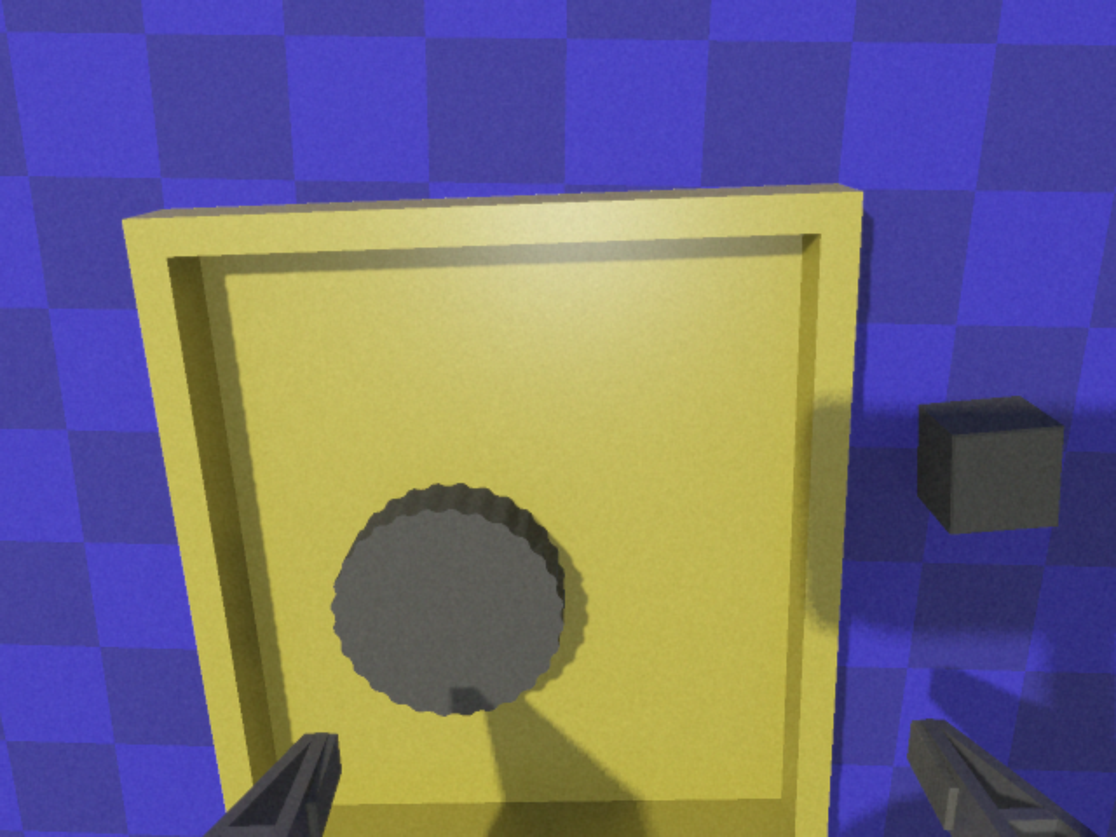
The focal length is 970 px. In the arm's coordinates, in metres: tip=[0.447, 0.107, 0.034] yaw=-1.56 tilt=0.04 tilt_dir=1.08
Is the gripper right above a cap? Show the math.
Cap: at (450, 600)
Where the gripper would land: (614, 579)
Error right in the picture ≈ -0.034 m
Error up in the picture ≈ 0.003 m
Picture right, in the arm's axes = (cos(yaw), sin(yaw)) = (cos(-1.56), sin(-1.56)) = (0.011, -1.000)
Picture up, in the arm's axes = (-sin(yaw), cos(yaw)) = (1.000, 0.011)
Move = error right × picture right + error up × picture up = -0.034 × (0.011, -1.000) + 0.003 × (1.000, 0.011) = (0.003, 0.034) m
New position = tip + move = (0.447, 0.107) + (0.003, 0.034) = (0.450, 0.141) m
Distance to move = √(0.003² + 0.034²) = 0.034 m
Lined up (within 0.02 m)? 0.034 ≥ 0.02, so no
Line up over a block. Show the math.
Block: at (989, 464)
Where the gripper would land: (614, 579)
Error right in the picture ≈ 0.070 m
Error up in the picture ≈ 0.033 m
Picture right, in the arm's axes = (cos(yaw), sin(yaw)) = (cos(-1.56), sin(-1.56)) = (0.011, -1.000)
Picture up, in the arm's axes = (-sin(yaw), cos(yaw)) = (1.000, 0.011)
Move = error right × picture right + error up × picture up = 0.070 × (0.011, -1.000) + 0.033 × (1.000, 0.011) = (0.034, -0.070) m
New position = tip + move = (0.447, 0.107) + (0.034, -0.070) = (0.481, 0.037) m
Distance to move = √(0.034² + (-0.070)²) = 0.078 m
Lined up to begin with (within 0.02 m)? 0.078 ≥ 0.02, so no
